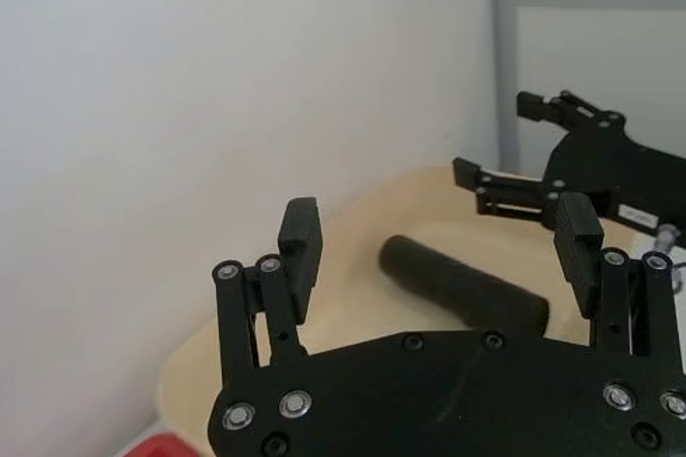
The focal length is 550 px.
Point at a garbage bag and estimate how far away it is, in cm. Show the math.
Pixel: (465, 286)
Endpoints: (452, 315), (473, 267)
Apparent span = sqrt((473 - 452)**2 + (315 - 267)**2) = 52 px
Physical span ~ 4.6 cm
Distance from the camera = focal length * physical span / apparent span = 550 * 4.6 / 52 = 48.7 cm
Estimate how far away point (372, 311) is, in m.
0.514
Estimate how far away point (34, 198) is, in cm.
32.4
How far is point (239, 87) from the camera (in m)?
0.415
